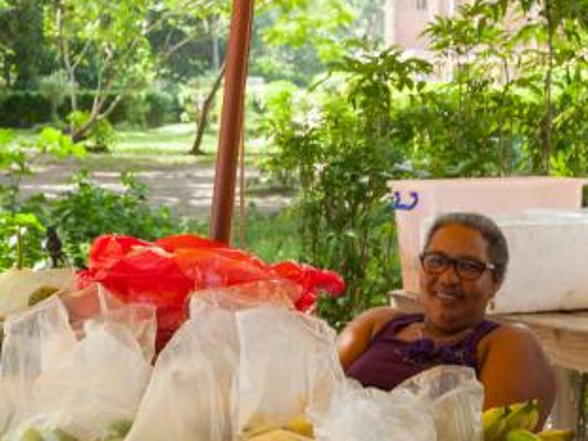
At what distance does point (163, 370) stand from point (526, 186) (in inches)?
120

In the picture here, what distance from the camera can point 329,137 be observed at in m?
7.32

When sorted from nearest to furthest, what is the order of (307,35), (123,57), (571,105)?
(571,105) < (307,35) < (123,57)

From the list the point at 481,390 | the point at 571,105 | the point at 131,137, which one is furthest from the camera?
the point at 131,137

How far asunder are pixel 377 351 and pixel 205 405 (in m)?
1.73

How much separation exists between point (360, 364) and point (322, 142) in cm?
311

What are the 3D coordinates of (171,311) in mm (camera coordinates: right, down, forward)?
(-254, 186, 3151)

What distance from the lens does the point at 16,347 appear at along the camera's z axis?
285 cm

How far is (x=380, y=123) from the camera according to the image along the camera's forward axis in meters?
7.25

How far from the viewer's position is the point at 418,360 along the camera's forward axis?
413 centimetres

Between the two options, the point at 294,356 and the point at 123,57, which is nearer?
the point at 294,356

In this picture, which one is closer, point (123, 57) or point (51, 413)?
point (51, 413)

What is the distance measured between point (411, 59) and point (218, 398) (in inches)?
192

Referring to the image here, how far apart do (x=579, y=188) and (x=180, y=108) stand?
152 feet

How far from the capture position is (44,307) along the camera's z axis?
2.89 m

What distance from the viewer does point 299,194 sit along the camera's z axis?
24.8 feet

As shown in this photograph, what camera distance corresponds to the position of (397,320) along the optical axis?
171 inches

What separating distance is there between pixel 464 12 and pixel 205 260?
3950 millimetres

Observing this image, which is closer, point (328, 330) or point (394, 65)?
point (328, 330)

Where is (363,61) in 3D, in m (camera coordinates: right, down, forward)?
(0.33, -0.76, 7.28)

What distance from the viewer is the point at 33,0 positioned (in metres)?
34.2

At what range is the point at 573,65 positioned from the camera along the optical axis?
7174mm

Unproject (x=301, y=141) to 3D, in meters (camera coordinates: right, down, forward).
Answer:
(0.03, -0.38, 7.20)
